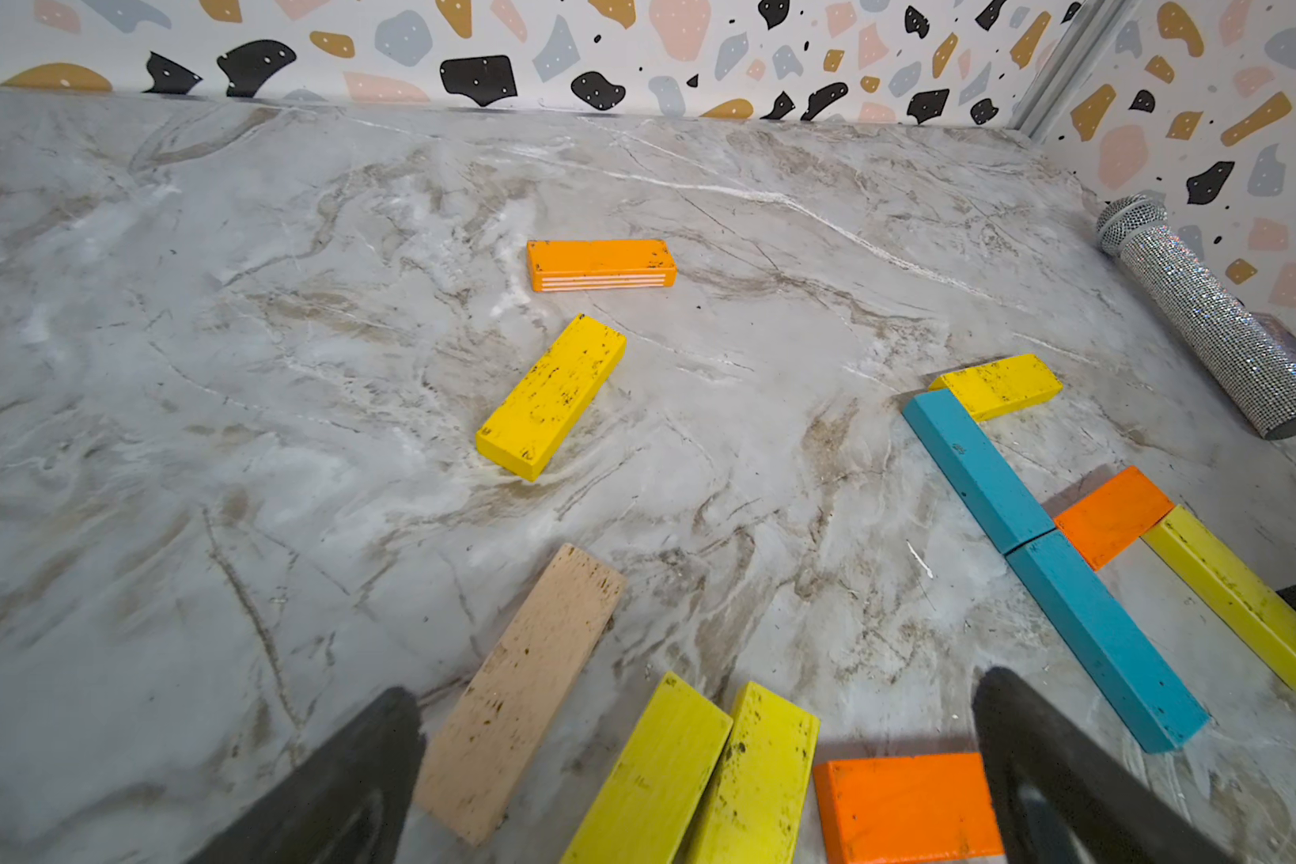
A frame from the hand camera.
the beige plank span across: 3 centimeters
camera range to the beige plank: 18 centimeters
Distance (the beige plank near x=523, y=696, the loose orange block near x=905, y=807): 14 centimeters
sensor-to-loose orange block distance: 19 centimeters
